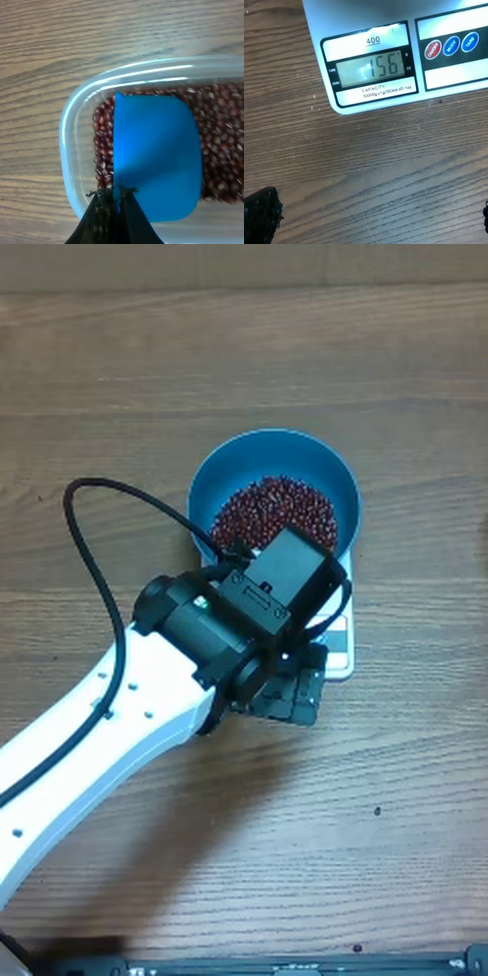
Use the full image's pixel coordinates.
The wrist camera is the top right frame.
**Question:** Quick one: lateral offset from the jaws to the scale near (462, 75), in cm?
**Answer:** 6.0 centimetres to the right.

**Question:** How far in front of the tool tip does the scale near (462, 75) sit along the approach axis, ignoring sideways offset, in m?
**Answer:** 0.104 metres.

